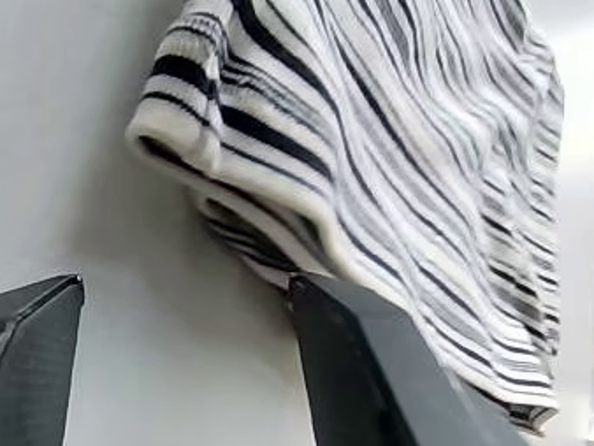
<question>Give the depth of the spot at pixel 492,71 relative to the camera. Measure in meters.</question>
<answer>0.294 m</answer>
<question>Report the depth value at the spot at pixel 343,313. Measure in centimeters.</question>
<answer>7.7 cm</answer>
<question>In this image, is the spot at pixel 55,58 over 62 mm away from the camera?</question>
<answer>yes</answer>
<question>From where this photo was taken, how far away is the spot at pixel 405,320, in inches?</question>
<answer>3.0 in</answer>
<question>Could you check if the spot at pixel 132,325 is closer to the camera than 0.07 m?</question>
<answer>no</answer>
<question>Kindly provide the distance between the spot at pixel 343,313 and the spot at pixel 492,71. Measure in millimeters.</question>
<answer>250 mm</answer>
